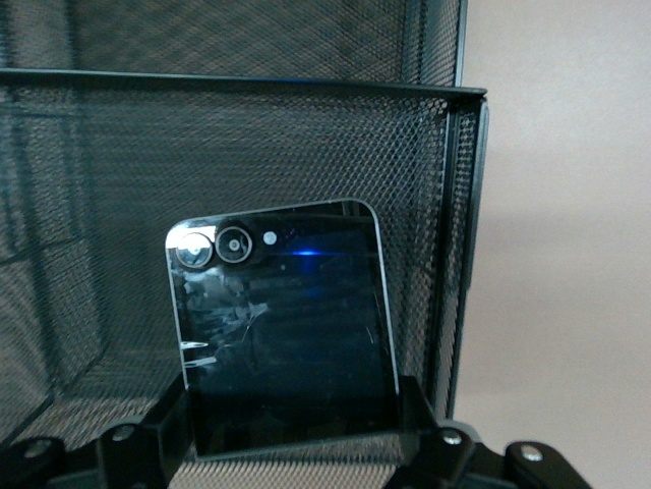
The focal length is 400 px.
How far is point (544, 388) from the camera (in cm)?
35.4
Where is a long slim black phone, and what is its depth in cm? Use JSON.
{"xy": [279, 289], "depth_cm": 13.3}
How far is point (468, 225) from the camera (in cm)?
17.0
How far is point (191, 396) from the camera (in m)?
0.14
